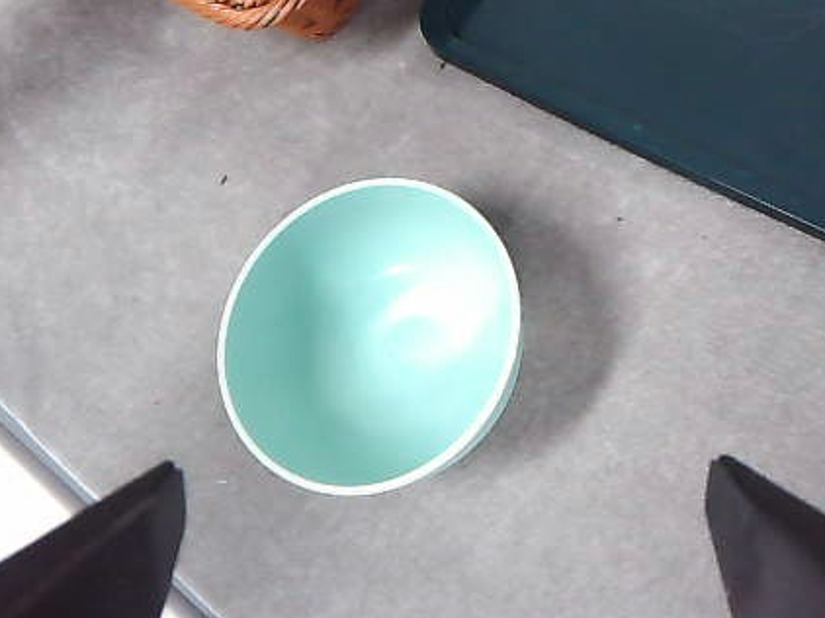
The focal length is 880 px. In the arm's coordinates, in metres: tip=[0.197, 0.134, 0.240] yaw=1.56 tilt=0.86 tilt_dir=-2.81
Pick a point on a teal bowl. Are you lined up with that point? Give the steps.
Teal bowl: pixel (374, 335)
Where the gripper would land if lowered vertically: (666, 603)
Offset right in the image ≈ -0.111 m
Offset up in the image ≈ 0.109 m
Image right, in the arm's axes = (cos(yaw), sin(yaw)) = (cos(1.56), sin(1.56)) = (0.011, 1.000)
Image up, in the arm's axes = (-sin(yaw), cos(yaw)) = (-1.000, 0.011)
Move = offset right · image right + offset up · image up = -0.111 · (0.011, 1.000) + 0.109 · (-1.000, 0.011) = (-0.110, -0.110) m
Goal = tip + move = (0.197, 0.134) + (-0.110, -0.110) = (0.087, 0.024) m
Distance to move = √((-0.110)² + (-0.110)²) = 0.156 m
Lined up (within 0.02 m)? 0.156 ≥ 0.02, so no
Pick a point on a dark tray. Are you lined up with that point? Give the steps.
Dark tray: pixel (761, 28)
Where the gripper would land if lowered vertically: (666, 603)
Offset right in the image ≈ 0.061 m
Offset up in the image ≈ 0.223 m
Image right, in the arm's axes = (cos(yaw), sin(yaw)) = (cos(1.56), sin(1.56)) = (0.011, 1.000)
Image up, in the arm's axes = (-sin(yaw), cos(yaw)) = (-1.000, 0.011)
Move = offset right · image right + offset up · image up = 0.061 · (0.011, 1.000) + 0.223 · (-1.000, 0.011) = (-0.222, 0.063) m
Goal = tip + move = (0.197, 0.134) + (-0.222, 0.063) = (-0.025, 0.197) m
Distance to move = √((-0.222)² + 0.063²) = 0.231 m
Lined up (within 0.02 m)? 0.231 ≥ 0.02, so no
